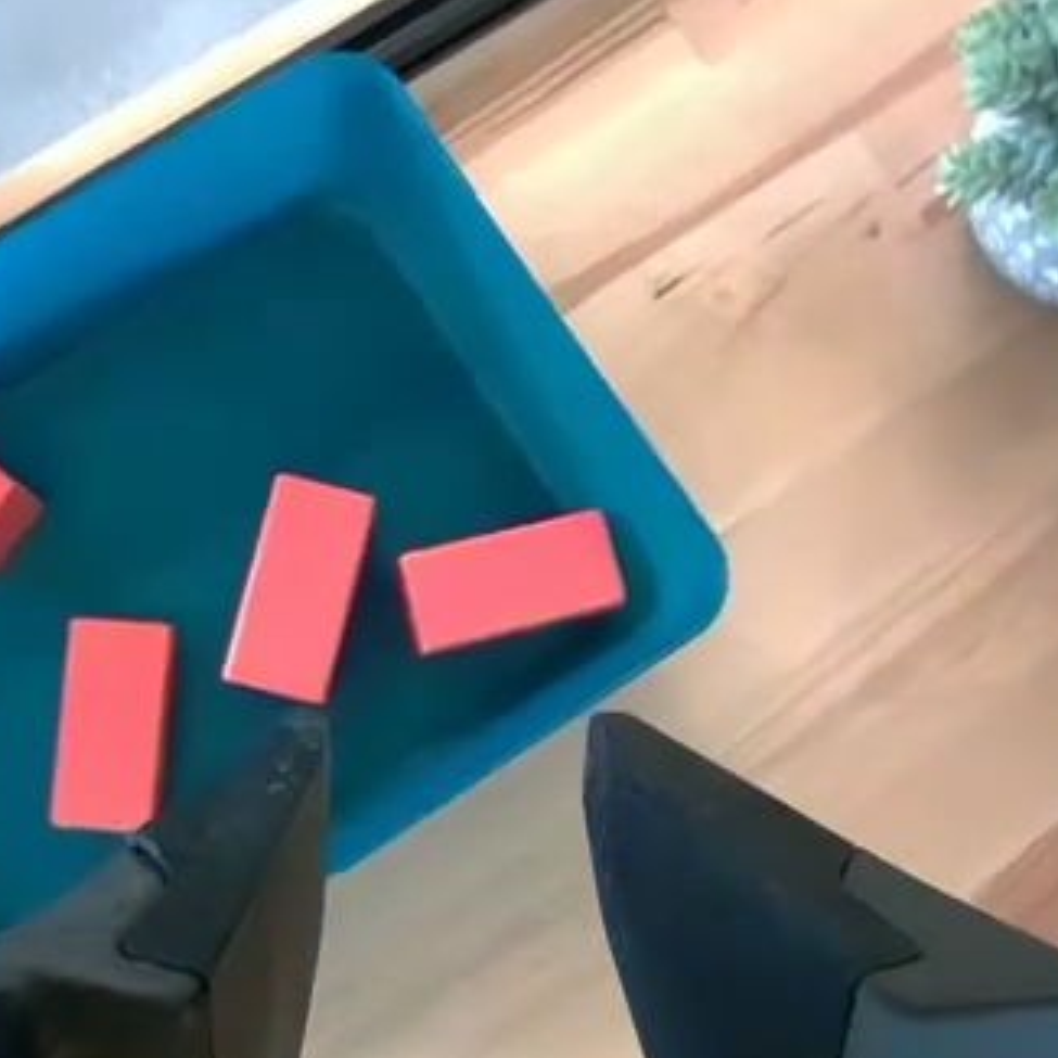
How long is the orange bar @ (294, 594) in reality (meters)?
0.060 m
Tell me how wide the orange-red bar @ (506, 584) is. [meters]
0.028 m
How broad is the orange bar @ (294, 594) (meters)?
0.029 m
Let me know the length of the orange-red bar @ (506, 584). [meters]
0.060 m
